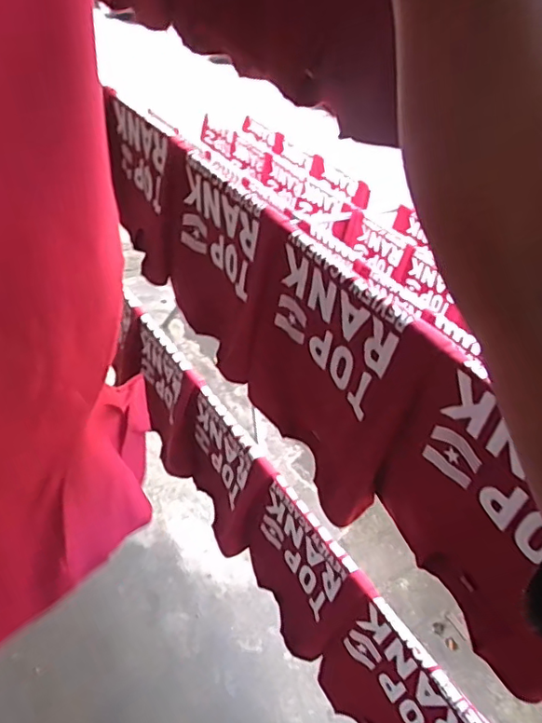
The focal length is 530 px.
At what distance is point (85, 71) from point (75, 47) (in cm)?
1.1

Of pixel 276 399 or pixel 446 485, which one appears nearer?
pixel 446 485

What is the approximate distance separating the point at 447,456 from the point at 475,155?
492mm

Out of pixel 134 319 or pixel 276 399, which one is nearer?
pixel 276 399

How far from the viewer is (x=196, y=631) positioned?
154.8cm

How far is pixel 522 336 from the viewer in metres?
0.235

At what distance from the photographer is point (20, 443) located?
0.365m

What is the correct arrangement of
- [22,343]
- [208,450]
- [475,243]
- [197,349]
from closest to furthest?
[475,243] → [22,343] → [208,450] → [197,349]

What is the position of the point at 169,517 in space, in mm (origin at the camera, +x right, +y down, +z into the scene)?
(-344, 526, 1799)

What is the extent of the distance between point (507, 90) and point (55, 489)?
1.335ft

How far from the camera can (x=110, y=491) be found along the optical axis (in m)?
0.500

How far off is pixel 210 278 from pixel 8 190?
76.1 centimetres

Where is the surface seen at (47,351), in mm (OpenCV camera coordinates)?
(-137, -6, 326)

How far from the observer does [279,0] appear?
0.577 meters

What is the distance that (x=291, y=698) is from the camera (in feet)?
4.737

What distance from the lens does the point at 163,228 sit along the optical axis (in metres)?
1.079

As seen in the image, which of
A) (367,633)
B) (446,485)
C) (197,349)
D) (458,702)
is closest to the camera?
(446,485)

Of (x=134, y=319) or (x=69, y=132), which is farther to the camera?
(x=134, y=319)

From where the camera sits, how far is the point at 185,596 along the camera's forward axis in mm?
1615

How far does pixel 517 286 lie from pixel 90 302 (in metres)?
0.243

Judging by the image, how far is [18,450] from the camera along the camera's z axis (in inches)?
14.54

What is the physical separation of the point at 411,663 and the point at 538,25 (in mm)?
932

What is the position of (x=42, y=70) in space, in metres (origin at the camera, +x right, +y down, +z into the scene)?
(-0.097, -0.124, 0.227)
